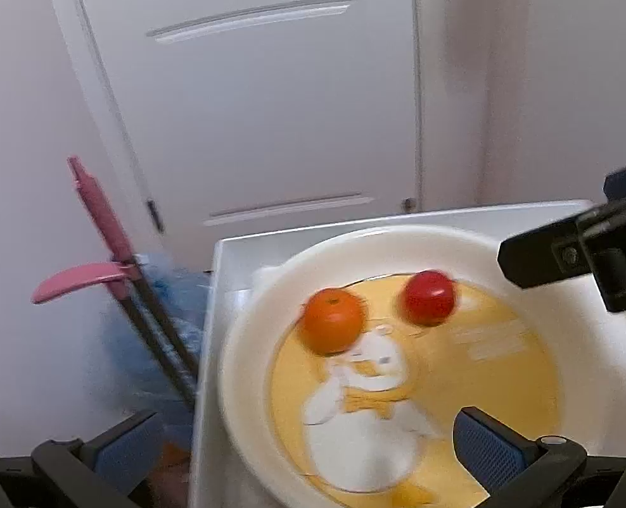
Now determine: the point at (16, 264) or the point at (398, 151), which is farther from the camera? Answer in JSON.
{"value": "point at (398, 151)"}
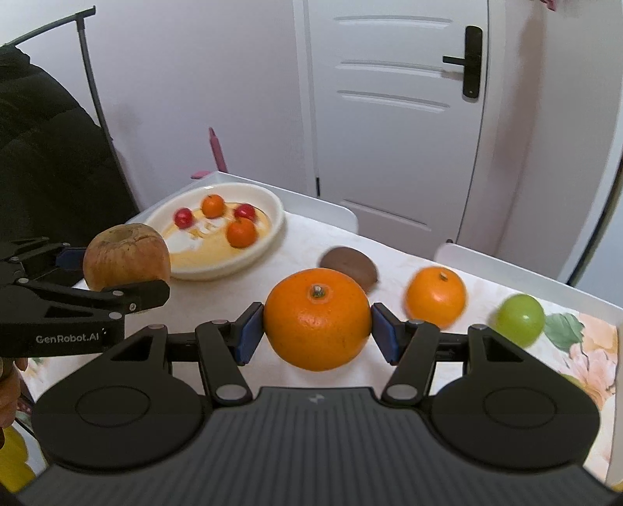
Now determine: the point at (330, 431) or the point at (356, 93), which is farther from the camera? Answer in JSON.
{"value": "point at (356, 93)"}
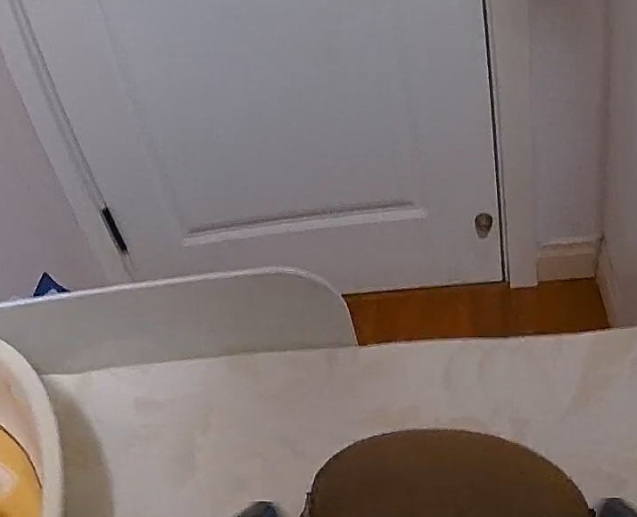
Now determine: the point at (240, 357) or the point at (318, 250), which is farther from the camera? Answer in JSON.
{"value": "point at (318, 250)"}
